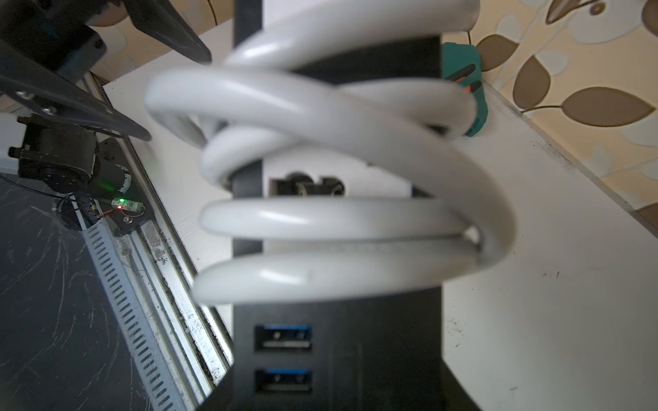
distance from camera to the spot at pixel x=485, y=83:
21.1 inches
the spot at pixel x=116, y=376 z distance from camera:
14.2 inches
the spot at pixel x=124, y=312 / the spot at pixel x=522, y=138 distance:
32.4 inches
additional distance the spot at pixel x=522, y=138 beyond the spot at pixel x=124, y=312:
4.0 inches
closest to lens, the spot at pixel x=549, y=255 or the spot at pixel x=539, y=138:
The spot at pixel x=549, y=255
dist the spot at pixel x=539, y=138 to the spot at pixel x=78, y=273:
36.7 inches
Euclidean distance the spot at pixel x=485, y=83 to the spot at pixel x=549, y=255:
14.5 inches
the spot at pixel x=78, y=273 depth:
16.2 inches
